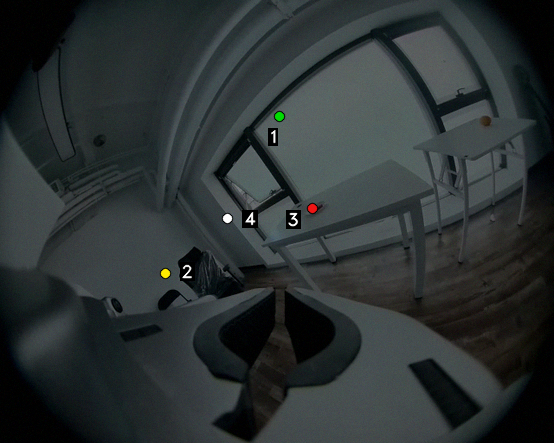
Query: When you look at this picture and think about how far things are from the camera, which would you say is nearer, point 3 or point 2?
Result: point 3
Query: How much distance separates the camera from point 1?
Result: 1.18 metres
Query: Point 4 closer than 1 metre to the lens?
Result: no
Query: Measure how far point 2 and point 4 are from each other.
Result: 1.58 metres
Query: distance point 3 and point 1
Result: 1.14 metres
